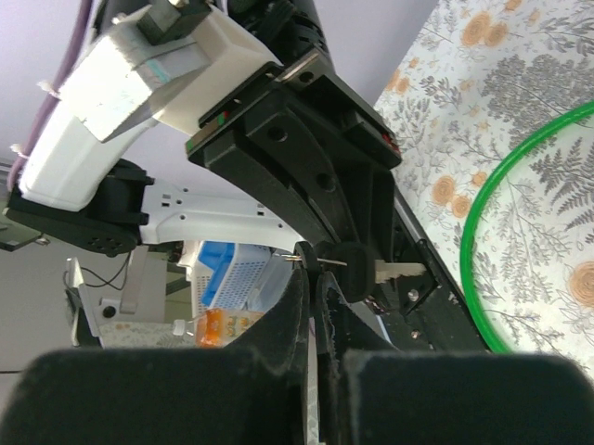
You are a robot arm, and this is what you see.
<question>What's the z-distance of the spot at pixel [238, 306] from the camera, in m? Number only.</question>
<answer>1.037</answer>
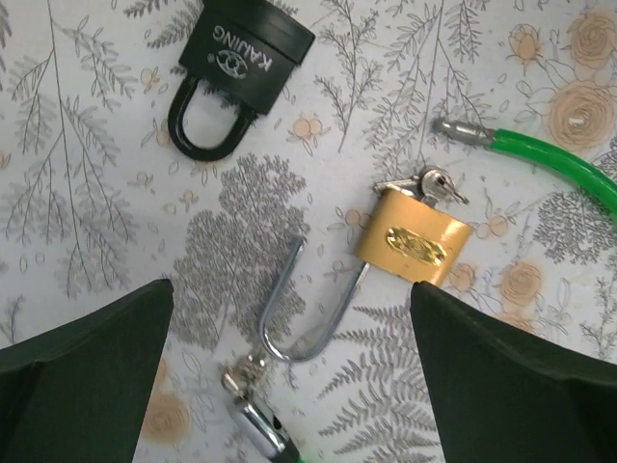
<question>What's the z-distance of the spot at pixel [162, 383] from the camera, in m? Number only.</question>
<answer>0.270</answer>
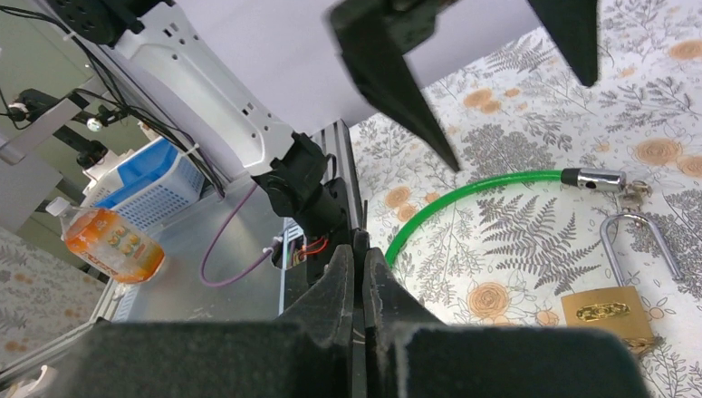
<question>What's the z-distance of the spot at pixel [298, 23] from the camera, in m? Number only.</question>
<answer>0.698</answer>
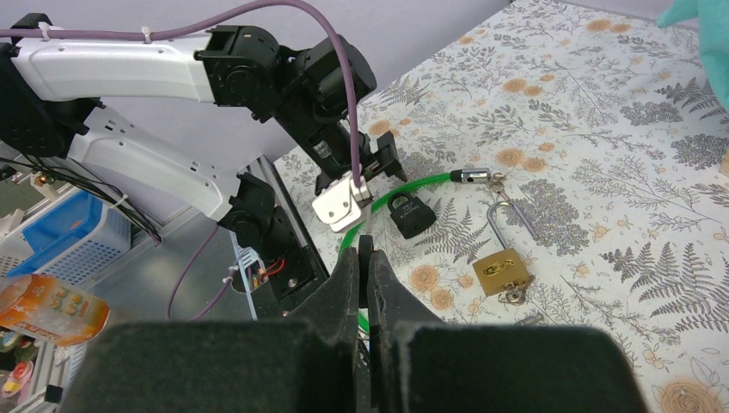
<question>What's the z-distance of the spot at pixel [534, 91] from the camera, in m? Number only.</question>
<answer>0.648</answer>
